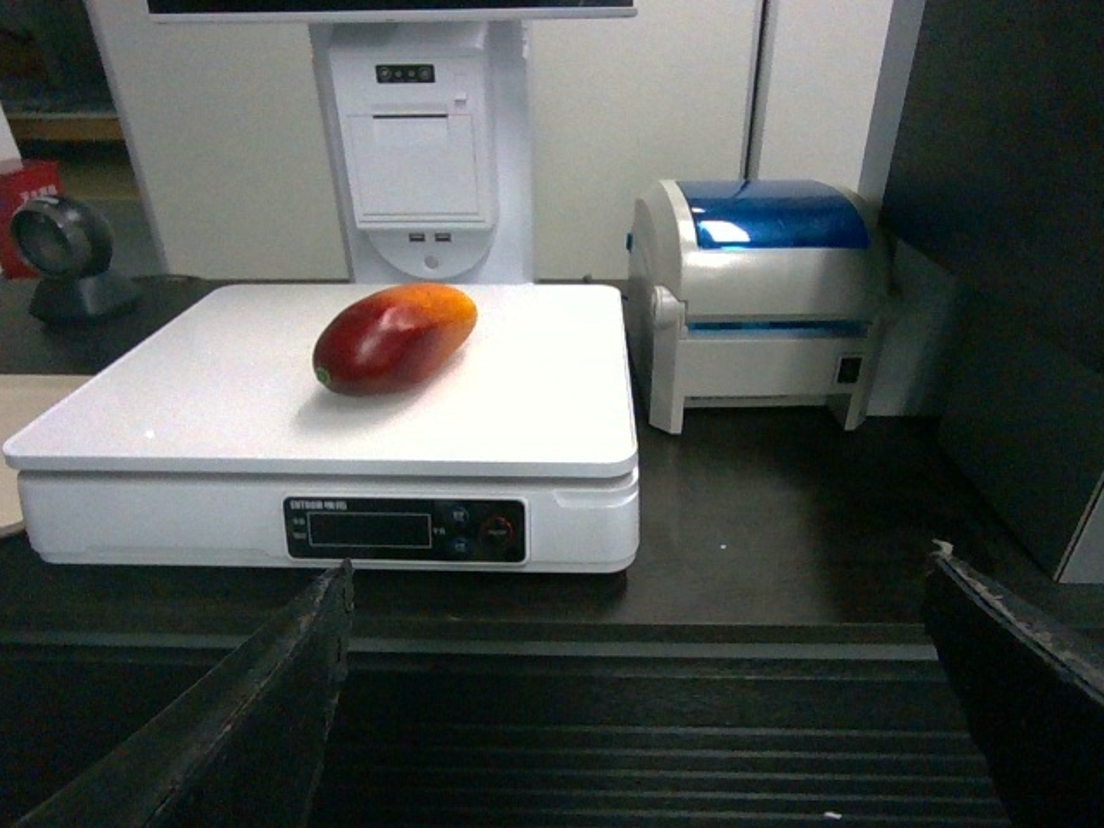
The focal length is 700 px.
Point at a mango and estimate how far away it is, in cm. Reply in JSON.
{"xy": [392, 337], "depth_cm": 40.0}
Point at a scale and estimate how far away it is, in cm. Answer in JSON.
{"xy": [385, 492], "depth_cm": 37.2}
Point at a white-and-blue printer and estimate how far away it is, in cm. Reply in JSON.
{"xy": [756, 276], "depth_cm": 49.5}
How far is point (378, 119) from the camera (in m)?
0.580
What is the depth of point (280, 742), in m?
0.078
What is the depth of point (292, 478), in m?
0.375
